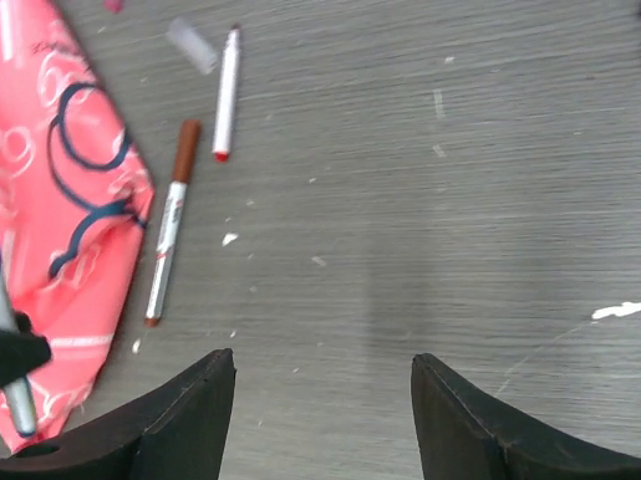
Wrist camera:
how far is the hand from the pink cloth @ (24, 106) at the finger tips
322 millimetres
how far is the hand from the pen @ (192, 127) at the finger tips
232 millimetres
